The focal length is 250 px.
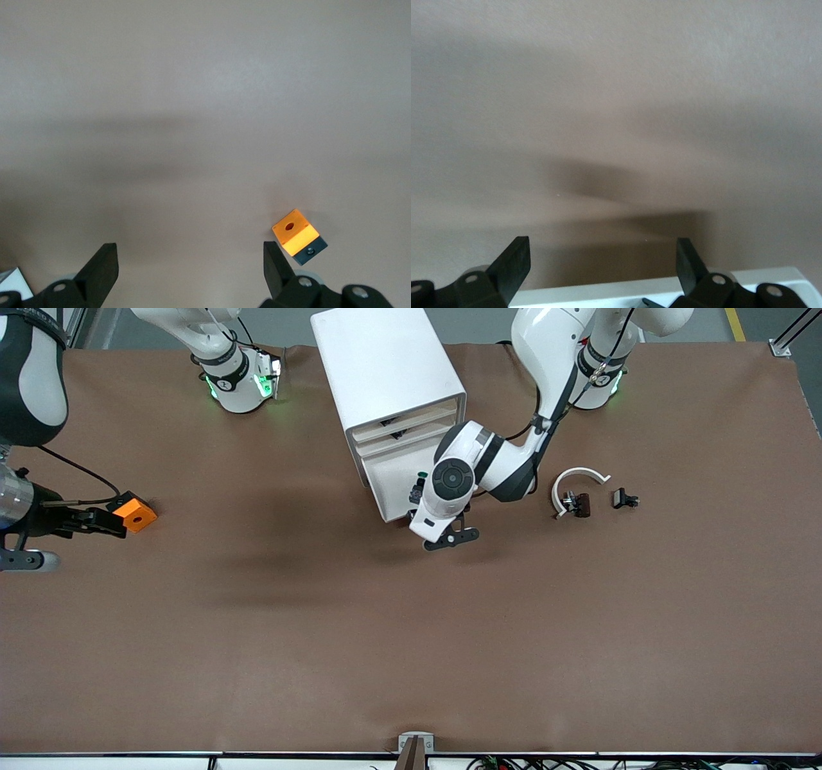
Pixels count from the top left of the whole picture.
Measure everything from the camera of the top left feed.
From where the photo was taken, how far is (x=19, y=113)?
0.491 m

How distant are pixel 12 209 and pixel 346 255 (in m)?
0.765

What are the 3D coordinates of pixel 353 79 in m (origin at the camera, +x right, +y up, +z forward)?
(0.294, 0.152, 0.494)

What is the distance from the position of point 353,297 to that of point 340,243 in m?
0.570

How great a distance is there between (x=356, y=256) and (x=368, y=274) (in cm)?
6.2

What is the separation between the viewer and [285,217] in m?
0.554

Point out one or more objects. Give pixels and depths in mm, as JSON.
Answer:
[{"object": "orange cube", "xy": [295, 234], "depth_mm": 489}]

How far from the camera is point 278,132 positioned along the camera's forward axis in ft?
1.686

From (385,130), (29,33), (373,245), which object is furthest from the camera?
(373,245)

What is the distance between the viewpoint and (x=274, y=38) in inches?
18.61

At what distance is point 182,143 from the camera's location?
0.514 metres

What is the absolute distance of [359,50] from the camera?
482 millimetres

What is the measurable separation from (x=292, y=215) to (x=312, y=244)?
72 millimetres

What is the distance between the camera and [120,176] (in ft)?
1.725

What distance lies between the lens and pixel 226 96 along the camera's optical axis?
1.623 feet

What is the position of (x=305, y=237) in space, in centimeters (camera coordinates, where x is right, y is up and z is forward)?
(19.4, -16.3, 48.7)

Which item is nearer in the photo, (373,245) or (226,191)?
(226,191)

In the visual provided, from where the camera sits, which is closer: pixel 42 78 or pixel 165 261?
pixel 42 78
